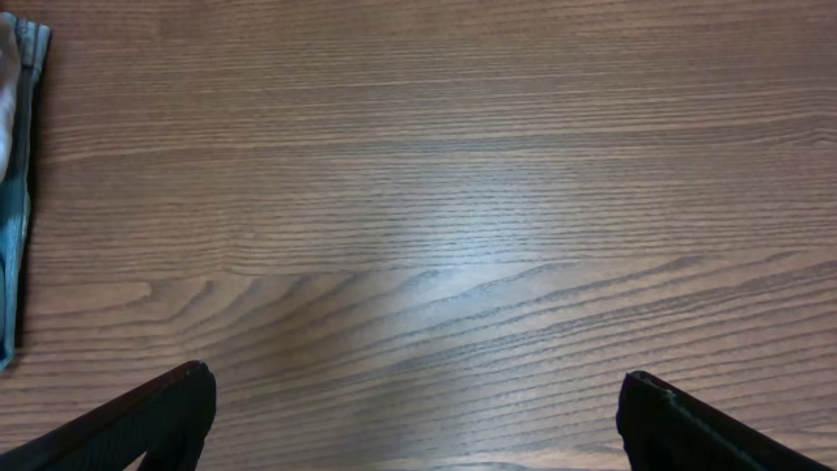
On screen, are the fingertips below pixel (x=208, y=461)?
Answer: no
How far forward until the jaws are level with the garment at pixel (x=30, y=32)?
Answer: 24.3 cm
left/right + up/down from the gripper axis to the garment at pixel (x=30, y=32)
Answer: 26.1 cm to the left / 7.1 cm up
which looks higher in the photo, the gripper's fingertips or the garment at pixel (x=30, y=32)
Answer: the garment at pixel (x=30, y=32)
